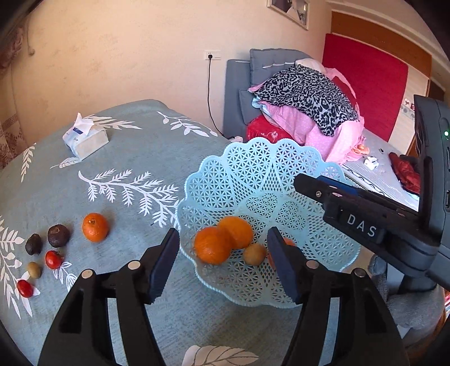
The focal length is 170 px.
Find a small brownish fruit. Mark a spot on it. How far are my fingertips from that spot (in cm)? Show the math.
Where the fingertips would meet: pixel (222, 231), depth ≈ 13.1 cm
Small brownish fruit: pixel (254, 253), depth ≈ 17.4 cm
Ahead = object depth - fingertip depth = 17.4 - 13.1 = 4.3 cm
Right of the fingertips ≈ 3.4 cm
Down from the fingertips ≈ 3.7 cm
Total distance = sqrt(ahead^2 + right^2 + down^2) = sqrt(4.3^2 + 3.4^2 + 3.7^2) = 6.6 cm
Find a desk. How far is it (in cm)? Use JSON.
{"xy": [126, 169], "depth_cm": 29.2}
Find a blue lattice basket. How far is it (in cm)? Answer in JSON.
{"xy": [253, 174], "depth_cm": 26.4}
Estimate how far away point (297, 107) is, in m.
1.08
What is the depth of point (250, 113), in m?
1.44
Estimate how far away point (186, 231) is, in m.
0.17
